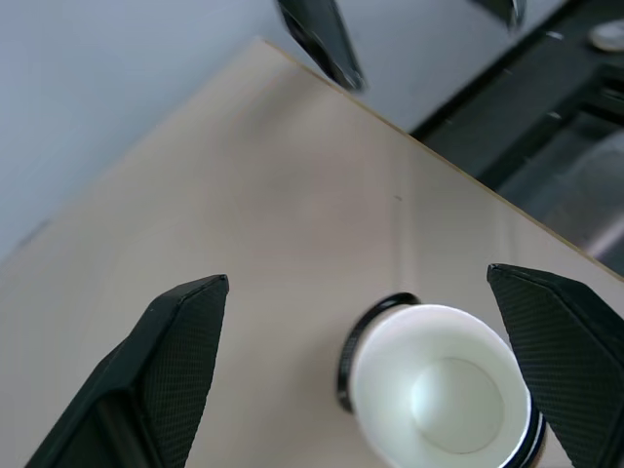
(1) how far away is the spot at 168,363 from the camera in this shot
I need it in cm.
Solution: 6.7 cm.
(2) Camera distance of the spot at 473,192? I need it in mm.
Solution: 320 mm.
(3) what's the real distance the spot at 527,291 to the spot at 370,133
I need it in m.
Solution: 0.321 m.
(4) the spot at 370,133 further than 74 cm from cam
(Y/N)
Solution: N.
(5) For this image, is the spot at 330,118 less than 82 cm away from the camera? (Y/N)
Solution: Y.
